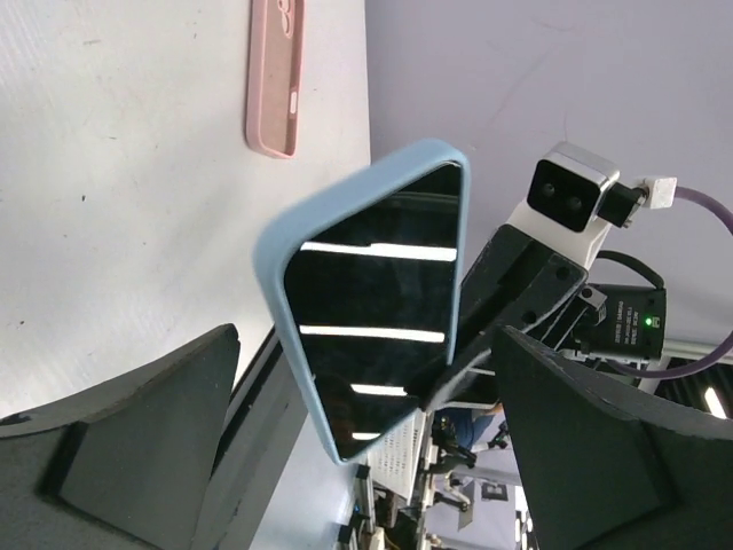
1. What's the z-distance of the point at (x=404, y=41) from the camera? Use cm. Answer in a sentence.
In this image, the depth of the point at (x=404, y=41) is roughly 67.3 cm.
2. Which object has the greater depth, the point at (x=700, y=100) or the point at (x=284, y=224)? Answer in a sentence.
Out of the point at (x=700, y=100) and the point at (x=284, y=224), the one further from the camera is the point at (x=700, y=100).
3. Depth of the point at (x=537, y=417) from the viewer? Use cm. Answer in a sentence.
From where the picture was taken, the point at (x=537, y=417) is about 10.7 cm away.
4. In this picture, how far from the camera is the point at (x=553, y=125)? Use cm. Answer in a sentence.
The estimated depth of the point at (x=553, y=125) from the camera is 69.4 cm.
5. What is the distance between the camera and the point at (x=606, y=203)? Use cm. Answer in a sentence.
The point at (x=606, y=203) is at a depth of 26.0 cm.
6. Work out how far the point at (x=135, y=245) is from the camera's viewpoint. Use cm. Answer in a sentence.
In camera coordinates, the point at (x=135, y=245) has a depth of 24.9 cm.
